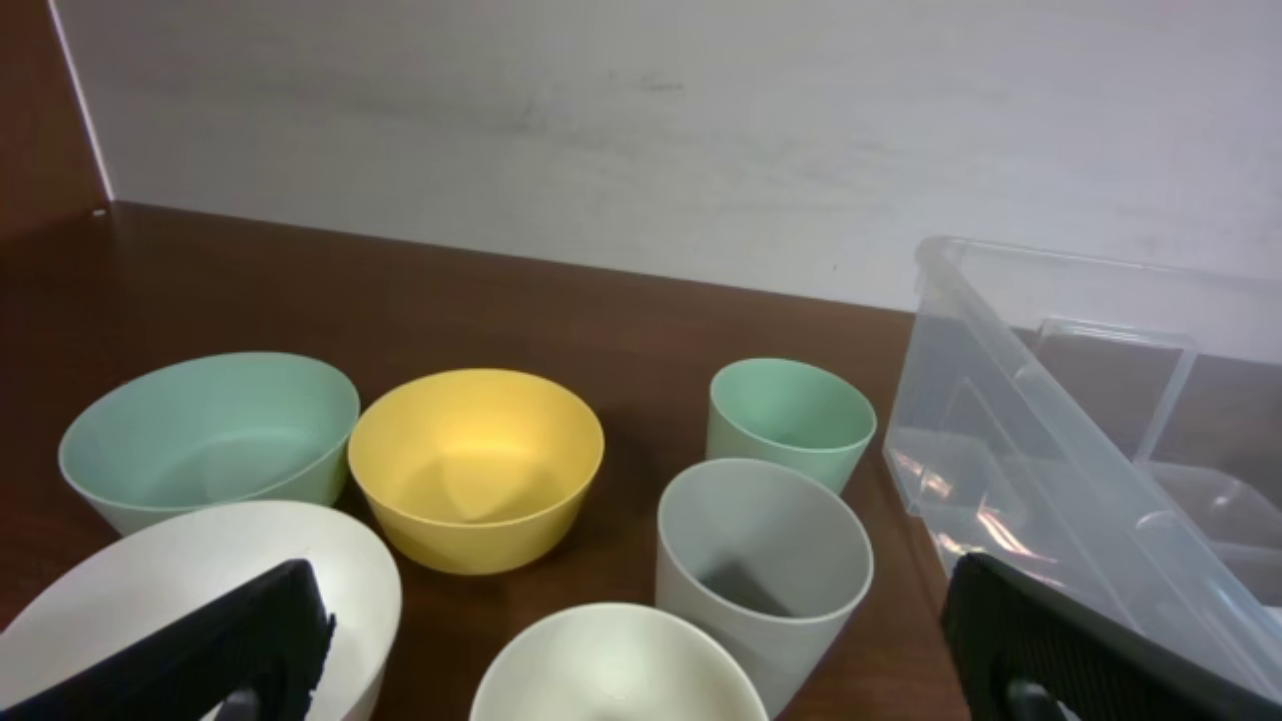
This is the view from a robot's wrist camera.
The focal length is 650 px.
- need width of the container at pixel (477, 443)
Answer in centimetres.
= 11.5
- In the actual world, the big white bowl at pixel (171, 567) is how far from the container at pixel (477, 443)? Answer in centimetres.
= 15.7
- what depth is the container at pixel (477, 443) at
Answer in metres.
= 0.369
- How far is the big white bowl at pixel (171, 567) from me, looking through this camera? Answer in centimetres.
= 23.8
